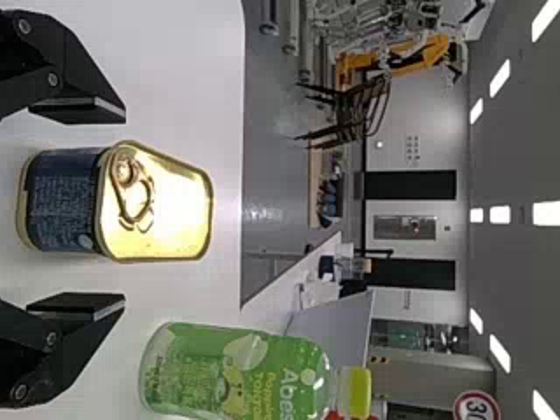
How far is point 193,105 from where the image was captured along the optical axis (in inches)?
12.78

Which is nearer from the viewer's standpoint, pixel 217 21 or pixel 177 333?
pixel 177 333

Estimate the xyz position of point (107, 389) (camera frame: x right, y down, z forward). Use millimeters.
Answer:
(-104, 109, 230)

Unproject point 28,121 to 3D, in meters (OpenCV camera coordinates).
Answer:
(-0.119, -0.042, 0.179)

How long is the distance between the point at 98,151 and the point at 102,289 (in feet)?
0.312

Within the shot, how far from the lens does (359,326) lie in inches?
33.24

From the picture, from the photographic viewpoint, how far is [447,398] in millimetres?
6757

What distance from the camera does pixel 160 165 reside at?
19.6cm

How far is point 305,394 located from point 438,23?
12.196ft

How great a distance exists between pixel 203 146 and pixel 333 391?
0.226 metres

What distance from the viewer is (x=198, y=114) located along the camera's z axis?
0.333 m

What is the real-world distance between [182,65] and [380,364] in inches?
304.55

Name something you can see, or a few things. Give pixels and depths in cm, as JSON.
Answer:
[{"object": "can", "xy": [118, 203], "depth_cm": 16.9}]

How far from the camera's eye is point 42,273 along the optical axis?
0.187 metres

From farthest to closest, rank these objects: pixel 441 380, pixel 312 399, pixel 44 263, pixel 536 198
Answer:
pixel 441 380 > pixel 536 198 > pixel 312 399 > pixel 44 263

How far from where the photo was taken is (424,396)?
685.9 centimetres

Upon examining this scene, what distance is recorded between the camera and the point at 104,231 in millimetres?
162

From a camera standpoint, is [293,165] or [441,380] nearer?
[293,165]
